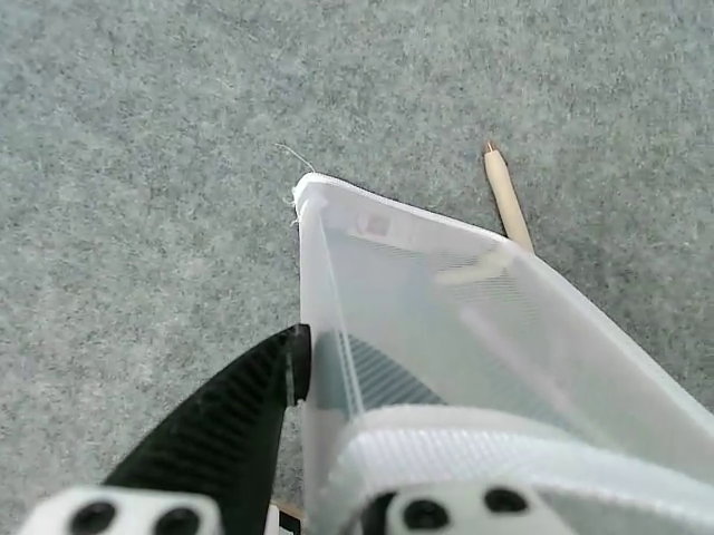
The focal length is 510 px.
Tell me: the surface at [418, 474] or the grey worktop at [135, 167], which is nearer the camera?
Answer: surface at [418, 474]
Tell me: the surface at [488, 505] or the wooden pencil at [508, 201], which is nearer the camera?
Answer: surface at [488, 505]
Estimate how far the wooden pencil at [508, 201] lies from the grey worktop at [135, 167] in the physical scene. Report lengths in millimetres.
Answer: 194
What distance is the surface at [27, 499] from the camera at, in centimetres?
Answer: 27.1
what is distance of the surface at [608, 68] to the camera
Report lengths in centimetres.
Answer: 27.5
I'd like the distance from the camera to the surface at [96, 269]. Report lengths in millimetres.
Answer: 260
